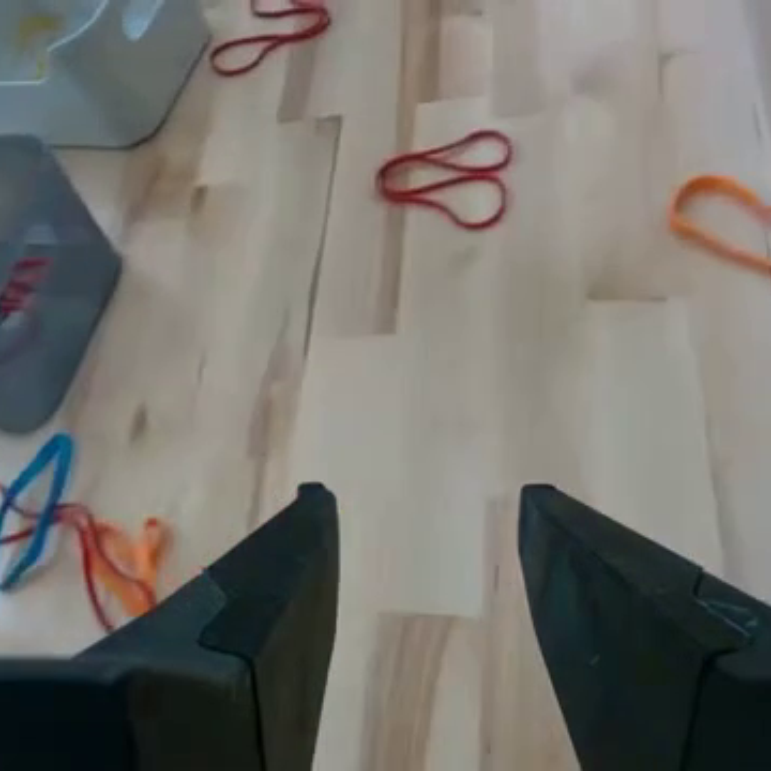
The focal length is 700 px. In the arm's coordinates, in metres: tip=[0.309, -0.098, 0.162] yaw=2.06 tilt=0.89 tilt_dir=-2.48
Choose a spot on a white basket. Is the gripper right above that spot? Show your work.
White basket: at (65, 71)
Where the gripper would land: (494, 669)
Gap right in the picture ≈ -0.209 m
Gap up in the picture ≈ 0.314 m
Picture right, in the arm's axes = (cos(yaw), sin(yaw)) = (cos(2.06), sin(2.06)) = (-0.470, 0.883)
Picture up, in the arm's axes = (-sin(yaw), cos(yaw)) = (-0.883, -0.470)
Move = gap right · picture right + gap up · picture up = -0.209 · (-0.470, 0.883) + 0.314 · (-0.883, -0.470) = (-0.179, -0.332) m
New position = tip + move = (0.309, -0.098) + (-0.179, -0.332) = (0.130, -0.430) m
Distance to move = √((-0.179)² + (-0.332)²) = 0.377 m
Lined up (within 0.02 m)? 0.377 ≥ 0.02, so no
